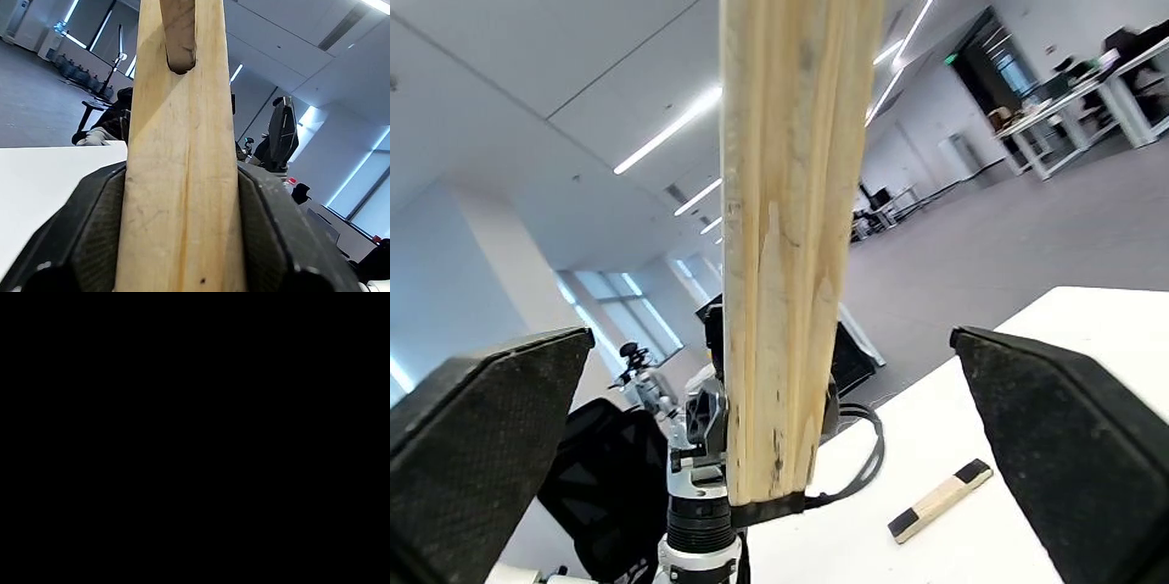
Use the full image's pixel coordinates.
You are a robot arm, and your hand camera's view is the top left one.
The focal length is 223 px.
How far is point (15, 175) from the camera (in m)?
0.479
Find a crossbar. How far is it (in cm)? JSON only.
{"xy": [175, 19], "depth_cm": 8.0}
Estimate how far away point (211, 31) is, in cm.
9.9
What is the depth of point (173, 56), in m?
0.088
